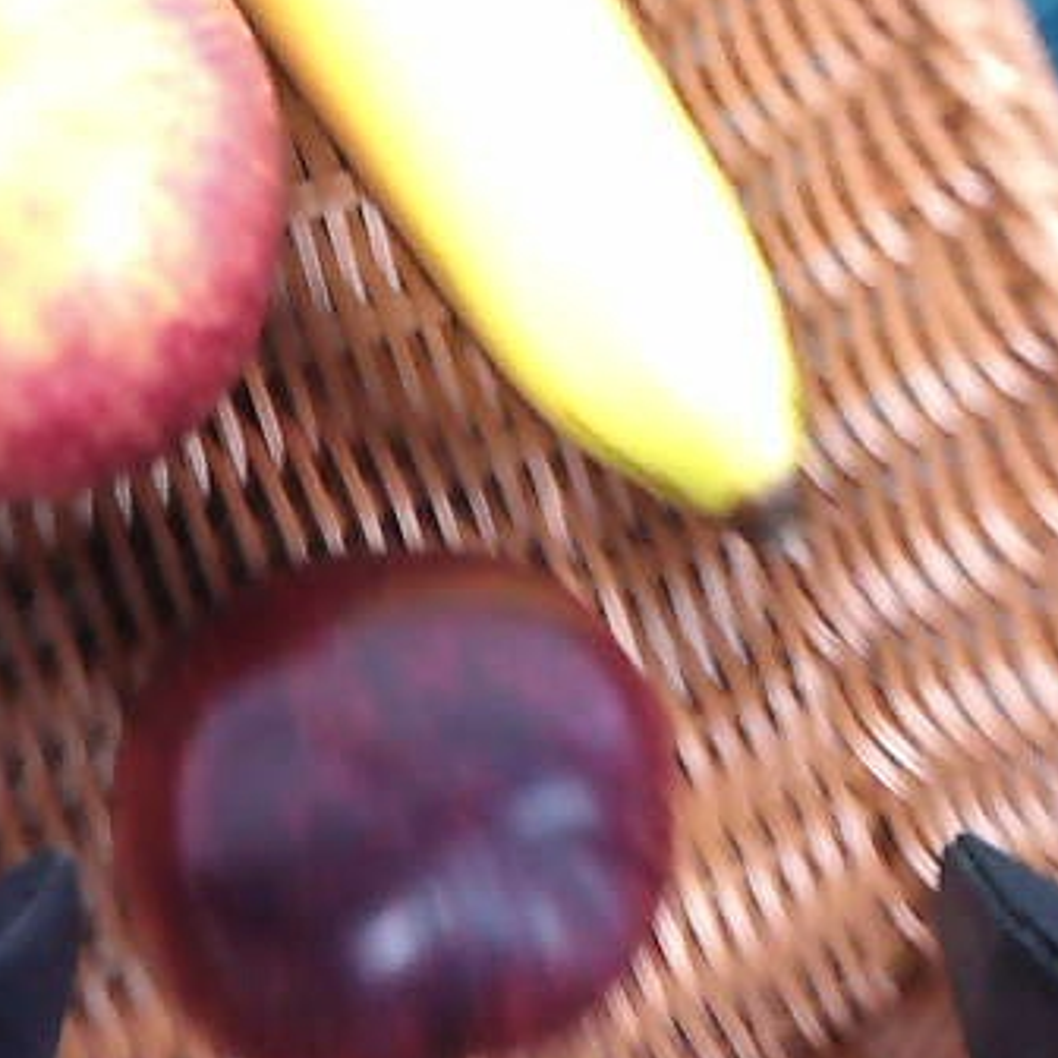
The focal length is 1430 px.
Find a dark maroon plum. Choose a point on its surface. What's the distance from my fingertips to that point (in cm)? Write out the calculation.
Where the fingertips would meet: at (526, 883), depth: about 12.3 cm
Dark maroon plum: at (398, 823), depth: about 13.4 cm
Forward = object depth - fingertip depth = 13.4 - 12.3 = 1.1 cm
Right of the fingertips: about -1.2 cm
Down from the fingertips: about -0.3 cm
Distance = sqrt(forward^2 + right^2 + down^2) = sqrt(1.1^2 + (-1.2)^2 + (-0.3)^2) = 1.7 cm
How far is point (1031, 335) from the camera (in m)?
0.165
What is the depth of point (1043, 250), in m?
0.163
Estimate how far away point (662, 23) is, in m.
0.195
